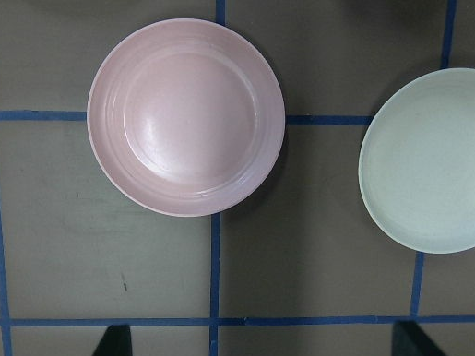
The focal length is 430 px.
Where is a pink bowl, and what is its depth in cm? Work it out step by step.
Location: (187, 108)
Opposite edges: (186, 19), (186, 216)
Size in the image = 216 − 19 = 197 px
Physical size ≈ 20.3 cm
Distance from the camera = focal length × physical size / size in the image = 430 × 20.3 / 197 = 44.3 cm
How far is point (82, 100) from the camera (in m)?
0.454
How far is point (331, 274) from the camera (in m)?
0.505
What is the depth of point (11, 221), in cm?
47.6
